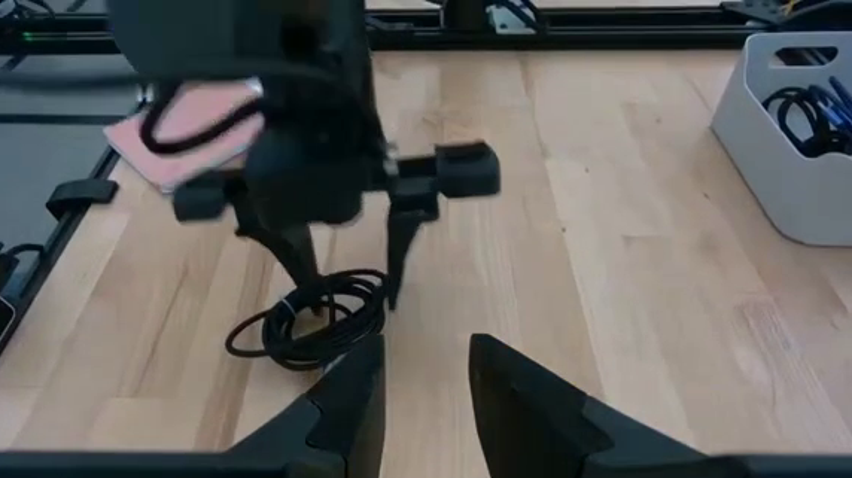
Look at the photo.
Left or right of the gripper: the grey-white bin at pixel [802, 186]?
right
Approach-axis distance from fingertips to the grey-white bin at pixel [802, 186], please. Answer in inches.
10.1 in
